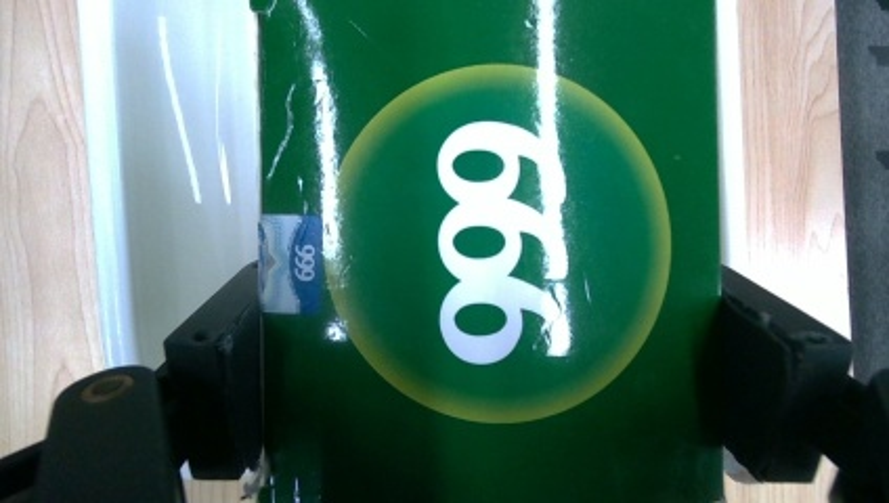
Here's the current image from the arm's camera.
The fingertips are 14.0 centimetres off the table.
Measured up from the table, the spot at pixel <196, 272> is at 0.0 centimetres.
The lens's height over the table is 24.8 centimetres.
